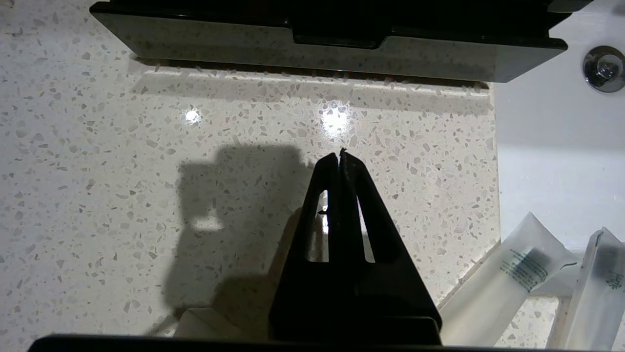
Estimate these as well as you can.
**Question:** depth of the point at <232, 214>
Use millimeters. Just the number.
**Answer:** 182

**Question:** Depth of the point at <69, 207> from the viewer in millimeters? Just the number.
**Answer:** 177

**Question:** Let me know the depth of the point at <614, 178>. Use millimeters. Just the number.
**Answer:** 369

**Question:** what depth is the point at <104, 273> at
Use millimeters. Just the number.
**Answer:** 175

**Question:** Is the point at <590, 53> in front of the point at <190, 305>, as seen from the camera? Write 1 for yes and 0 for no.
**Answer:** 0

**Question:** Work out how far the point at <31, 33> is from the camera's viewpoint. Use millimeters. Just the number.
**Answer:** 187

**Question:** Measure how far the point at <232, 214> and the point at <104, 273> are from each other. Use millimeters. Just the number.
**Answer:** 78

